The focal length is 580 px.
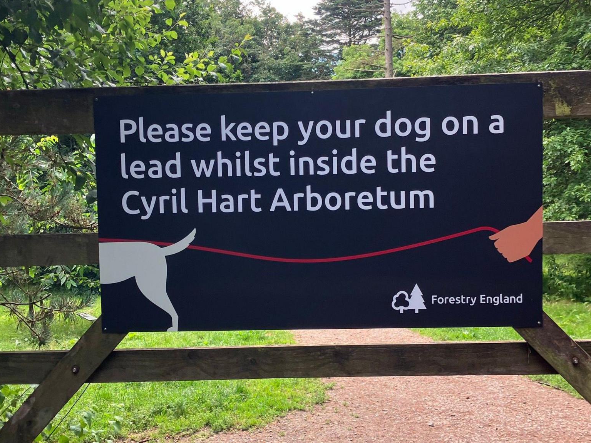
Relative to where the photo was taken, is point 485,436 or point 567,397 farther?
point 567,397

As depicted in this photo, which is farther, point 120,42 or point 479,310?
point 120,42

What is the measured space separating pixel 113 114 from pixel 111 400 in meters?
3.96

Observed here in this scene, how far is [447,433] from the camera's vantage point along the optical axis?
15.6 feet

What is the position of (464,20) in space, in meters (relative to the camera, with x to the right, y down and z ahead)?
(4.59, -5.43, 15.65)

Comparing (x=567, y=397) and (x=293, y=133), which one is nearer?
(x=293, y=133)

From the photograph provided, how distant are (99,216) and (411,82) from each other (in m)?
1.51

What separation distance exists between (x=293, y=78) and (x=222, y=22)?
11.1m

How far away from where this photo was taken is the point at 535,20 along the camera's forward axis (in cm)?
1363

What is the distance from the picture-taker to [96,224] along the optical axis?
12.3 ft

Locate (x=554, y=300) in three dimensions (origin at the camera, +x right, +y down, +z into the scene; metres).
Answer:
(5.21, 1.60, 11.66)

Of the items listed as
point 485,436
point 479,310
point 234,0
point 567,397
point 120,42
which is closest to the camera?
point 479,310

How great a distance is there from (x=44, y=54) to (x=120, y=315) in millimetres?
1657

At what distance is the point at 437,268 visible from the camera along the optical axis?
2543mm

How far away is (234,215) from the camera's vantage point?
2571mm

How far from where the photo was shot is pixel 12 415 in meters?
2.71

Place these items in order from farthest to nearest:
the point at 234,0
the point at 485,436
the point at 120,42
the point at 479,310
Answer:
1. the point at 234,0
2. the point at 485,436
3. the point at 120,42
4. the point at 479,310

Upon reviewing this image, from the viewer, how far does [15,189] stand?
12.8ft

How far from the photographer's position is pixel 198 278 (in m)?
2.59

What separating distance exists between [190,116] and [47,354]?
129 cm

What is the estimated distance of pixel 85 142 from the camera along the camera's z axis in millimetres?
3435

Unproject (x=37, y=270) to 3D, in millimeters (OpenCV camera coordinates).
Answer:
(-1849, 353, 4121)

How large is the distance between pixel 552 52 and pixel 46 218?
455 inches
